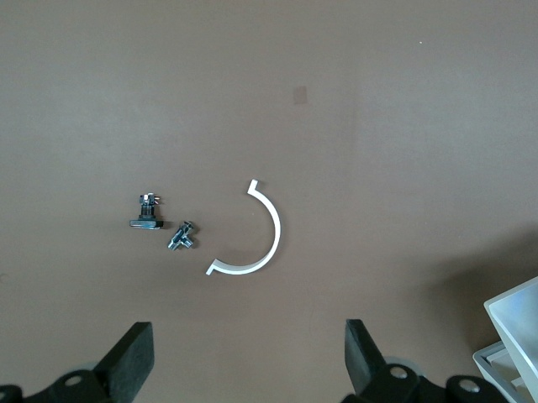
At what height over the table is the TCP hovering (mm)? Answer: around 434 millimetres
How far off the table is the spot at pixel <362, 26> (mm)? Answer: around 0 millimetres
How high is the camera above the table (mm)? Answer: around 587 millimetres
